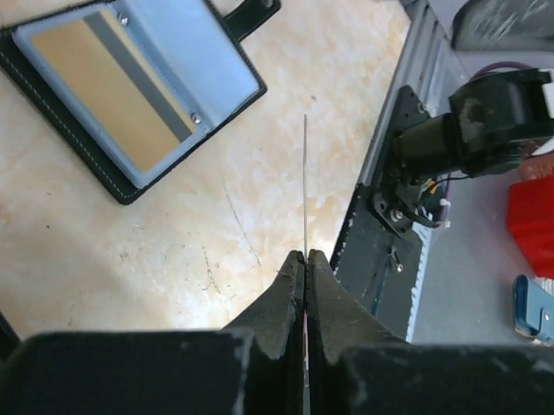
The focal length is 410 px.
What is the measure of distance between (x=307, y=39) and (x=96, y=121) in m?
0.238

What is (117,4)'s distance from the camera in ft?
0.822

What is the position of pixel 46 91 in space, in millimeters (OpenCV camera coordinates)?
(-116, -58, 214)

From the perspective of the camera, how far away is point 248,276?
28.8 centimetres

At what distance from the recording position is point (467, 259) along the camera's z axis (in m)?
0.532

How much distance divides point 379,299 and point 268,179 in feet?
0.520

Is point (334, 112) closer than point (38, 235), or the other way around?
point (38, 235)

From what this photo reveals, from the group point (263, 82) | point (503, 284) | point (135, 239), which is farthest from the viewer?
point (503, 284)

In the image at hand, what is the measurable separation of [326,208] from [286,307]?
0.272 meters

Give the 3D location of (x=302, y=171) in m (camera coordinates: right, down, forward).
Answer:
(0.022, -0.031, 0.349)

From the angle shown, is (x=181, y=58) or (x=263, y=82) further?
(x=263, y=82)

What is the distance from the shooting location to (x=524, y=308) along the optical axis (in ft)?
1.872

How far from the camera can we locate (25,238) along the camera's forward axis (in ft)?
0.664

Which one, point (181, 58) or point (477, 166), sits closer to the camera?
point (181, 58)

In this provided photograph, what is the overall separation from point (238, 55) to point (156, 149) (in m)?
0.112

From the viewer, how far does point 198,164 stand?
27.8cm

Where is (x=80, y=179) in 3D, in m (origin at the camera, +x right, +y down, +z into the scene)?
(-0.104, -0.015, 0.225)

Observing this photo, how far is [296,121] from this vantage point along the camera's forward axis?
35.7 centimetres

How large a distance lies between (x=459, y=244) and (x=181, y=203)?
0.399m

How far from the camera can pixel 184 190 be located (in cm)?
26.7

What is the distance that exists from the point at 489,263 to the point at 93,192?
54.8 cm

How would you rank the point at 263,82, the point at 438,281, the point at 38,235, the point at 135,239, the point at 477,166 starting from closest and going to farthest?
the point at 38,235 → the point at 135,239 → the point at 263,82 → the point at 477,166 → the point at 438,281

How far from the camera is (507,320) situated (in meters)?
0.583
